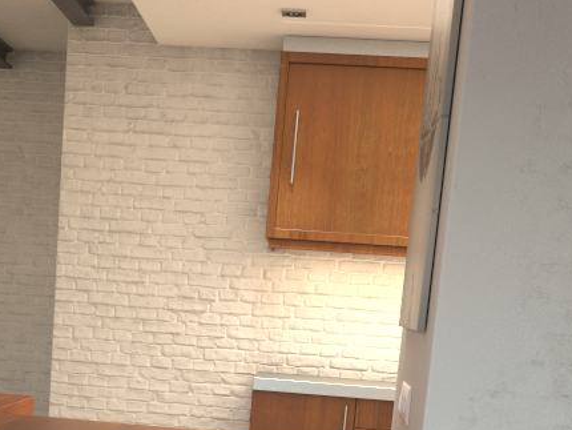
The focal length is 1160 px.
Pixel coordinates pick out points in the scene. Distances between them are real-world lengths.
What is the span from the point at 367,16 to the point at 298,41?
625mm

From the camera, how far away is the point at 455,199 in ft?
9.51

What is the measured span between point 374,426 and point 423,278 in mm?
3783

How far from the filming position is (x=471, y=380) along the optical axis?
2868 millimetres

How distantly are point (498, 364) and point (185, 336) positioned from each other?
4639 millimetres

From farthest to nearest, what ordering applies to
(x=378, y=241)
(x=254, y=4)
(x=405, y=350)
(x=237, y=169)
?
1. (x=237, y=169)
2. (x=378, y=241)
3. (x=254, y=4)
4. (x=405, y=350)

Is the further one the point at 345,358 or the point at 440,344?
the point at 345,358

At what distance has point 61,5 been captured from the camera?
7019mm

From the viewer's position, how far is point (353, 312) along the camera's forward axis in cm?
734

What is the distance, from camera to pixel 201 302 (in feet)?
24.2

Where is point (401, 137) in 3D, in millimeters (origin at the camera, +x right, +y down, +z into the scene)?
(636, -403, 6976)

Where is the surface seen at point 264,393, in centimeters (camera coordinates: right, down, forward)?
(-11, 100, 672)

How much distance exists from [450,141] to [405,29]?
3.82 m

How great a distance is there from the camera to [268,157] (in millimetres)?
7418

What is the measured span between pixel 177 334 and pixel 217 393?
446 mm

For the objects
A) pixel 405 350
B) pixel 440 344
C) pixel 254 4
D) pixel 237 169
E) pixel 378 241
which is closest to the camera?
pixel 440 344

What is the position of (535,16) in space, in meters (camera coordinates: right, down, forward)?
(0.56, -0.42, 2.92)

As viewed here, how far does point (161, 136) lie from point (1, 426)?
4.08 m

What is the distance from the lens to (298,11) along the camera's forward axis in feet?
21.1

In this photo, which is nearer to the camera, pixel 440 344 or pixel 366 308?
pixel 440 344

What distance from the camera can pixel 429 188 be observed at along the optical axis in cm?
318

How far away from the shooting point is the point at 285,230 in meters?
6.93

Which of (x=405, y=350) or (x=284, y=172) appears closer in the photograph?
(x=405, y=350)
